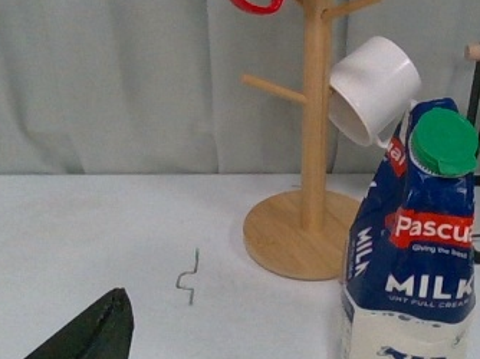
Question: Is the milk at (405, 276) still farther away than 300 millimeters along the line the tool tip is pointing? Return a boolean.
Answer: false

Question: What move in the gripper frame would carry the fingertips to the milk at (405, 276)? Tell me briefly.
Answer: You'd move 4.1 centimeters right, 11.3 centimeters down and 14.1 centimeters forward.

